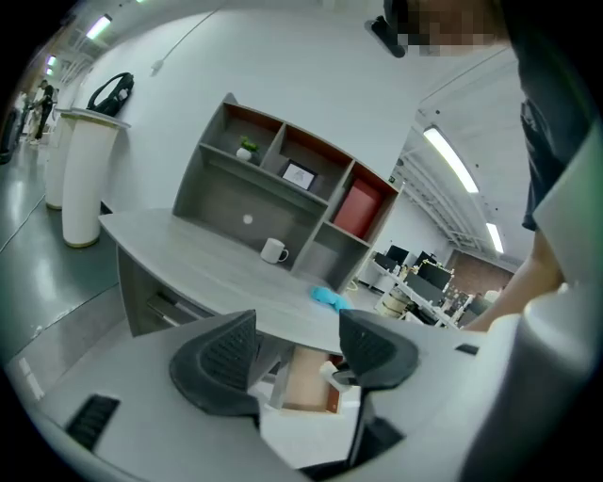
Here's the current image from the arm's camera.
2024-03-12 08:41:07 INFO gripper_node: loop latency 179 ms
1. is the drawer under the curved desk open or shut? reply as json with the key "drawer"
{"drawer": "open"}
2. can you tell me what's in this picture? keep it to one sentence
a fisheye view from a gripper shows a grey desk with a shelf unit holding a few small items, with a person standing at the right and an office space behind.
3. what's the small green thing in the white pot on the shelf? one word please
plant
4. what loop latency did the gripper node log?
it logged 179 ms
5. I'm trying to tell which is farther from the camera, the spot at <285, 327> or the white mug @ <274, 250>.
the white mug @ <274, 250>
